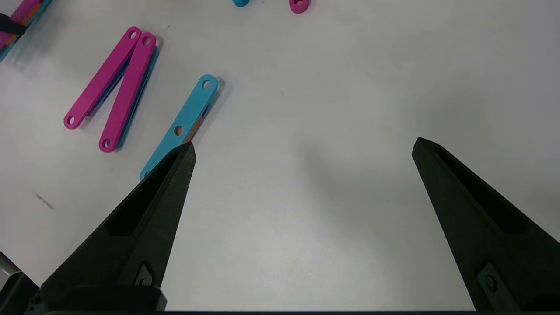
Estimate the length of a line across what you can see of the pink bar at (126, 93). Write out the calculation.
Actual size ≈ 12.8 cm
Opposite edges: (105, 151), (150, 33)
Apparent size = sqrt((150 - 105)^2 + (151 - 33)^2) = 126 px
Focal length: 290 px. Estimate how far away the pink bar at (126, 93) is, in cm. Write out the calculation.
Distance = focal length * actual size / apparent size = 290 * 12.8 / 126 = 29.5 cm
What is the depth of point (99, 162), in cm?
29.6
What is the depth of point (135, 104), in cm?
29.2
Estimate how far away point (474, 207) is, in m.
0.082
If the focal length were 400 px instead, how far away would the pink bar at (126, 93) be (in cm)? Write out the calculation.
Distance = focal length * actual size / apparent size = 400 * 12.8 / 126 = 40.6 cm
